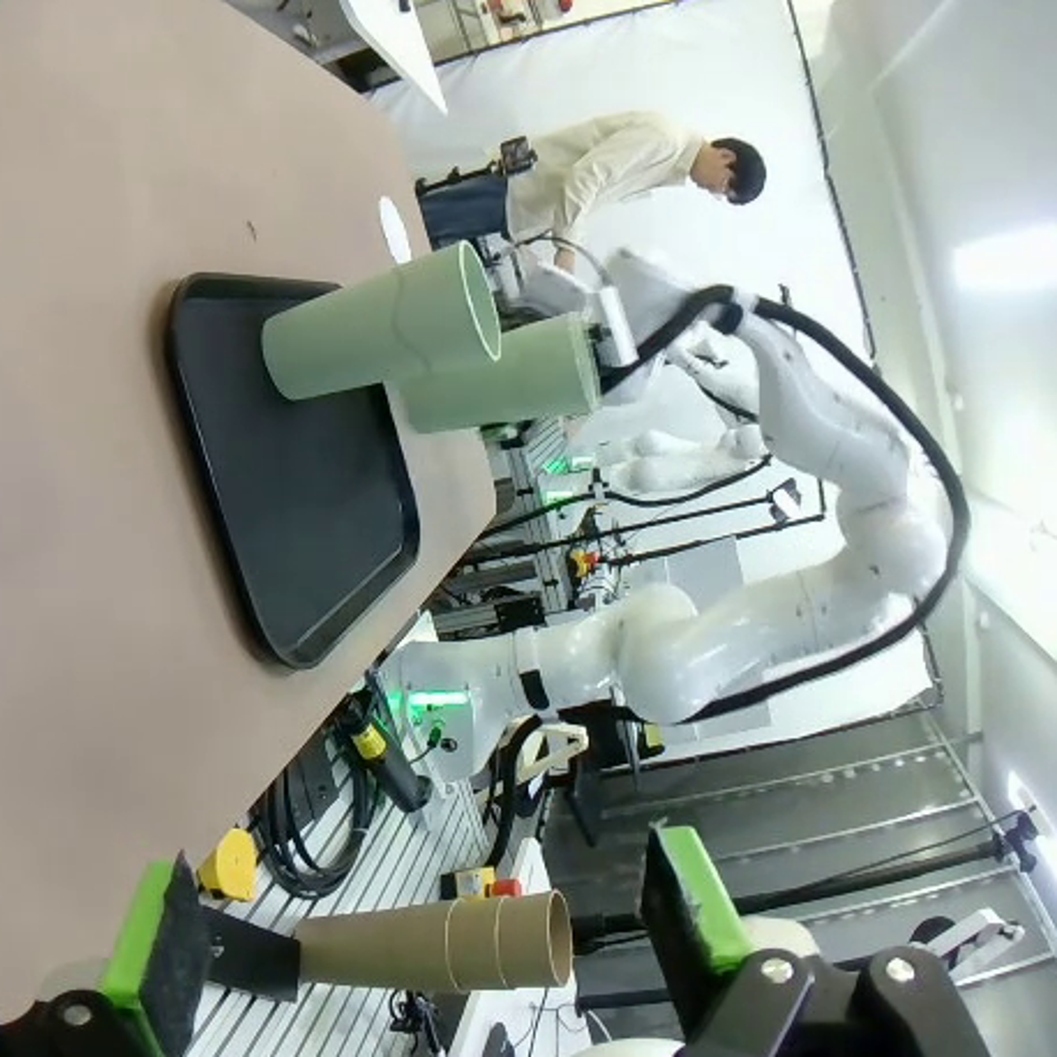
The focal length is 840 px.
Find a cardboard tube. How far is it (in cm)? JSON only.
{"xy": [416, 321], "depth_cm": 52.2}
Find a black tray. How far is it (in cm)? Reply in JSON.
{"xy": [303, 481], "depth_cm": 61.0}
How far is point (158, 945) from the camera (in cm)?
10.8
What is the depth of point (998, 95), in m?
2.315
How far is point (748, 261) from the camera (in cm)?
283.8
